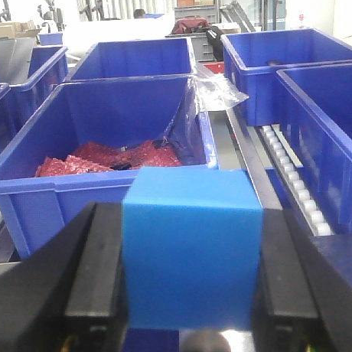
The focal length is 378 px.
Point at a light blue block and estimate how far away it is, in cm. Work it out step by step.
Location: (191, 260)
Edge pixels: (123, 247), (260, 247)
Span in the image = 260 - 123 = 137 px
Actual span ~ 3.3 cm
Distance from the camera = focal length * actual span / span in the image = 378 * 3.3 / 137 = 9.1 cm
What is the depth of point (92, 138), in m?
0.990
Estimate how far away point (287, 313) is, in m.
0.075
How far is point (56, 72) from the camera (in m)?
1.204
